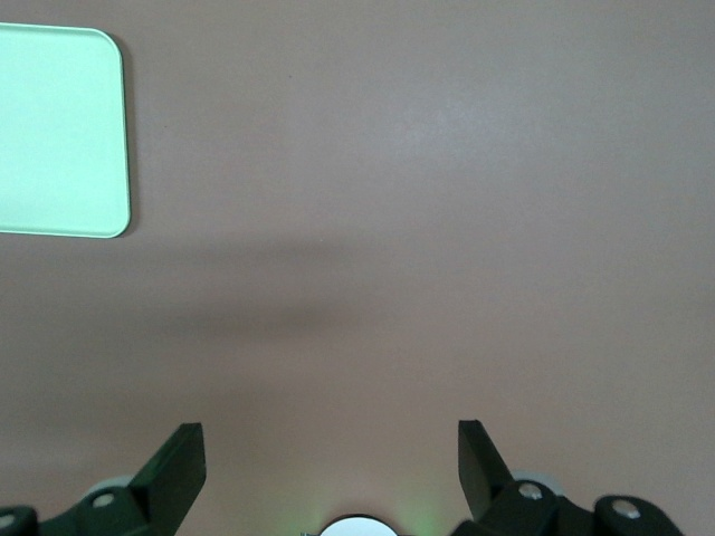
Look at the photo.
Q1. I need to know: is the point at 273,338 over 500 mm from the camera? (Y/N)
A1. Y

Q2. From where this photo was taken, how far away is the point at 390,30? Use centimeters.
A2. About 53.3 cm from the camera.

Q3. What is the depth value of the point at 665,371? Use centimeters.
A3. It's roughly 62.4 cm from the lens.

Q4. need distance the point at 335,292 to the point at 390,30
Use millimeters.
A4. That's roughly 345 mm.

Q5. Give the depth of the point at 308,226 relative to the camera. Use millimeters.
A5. About 592 mm.

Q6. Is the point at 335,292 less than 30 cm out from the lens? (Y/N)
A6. N

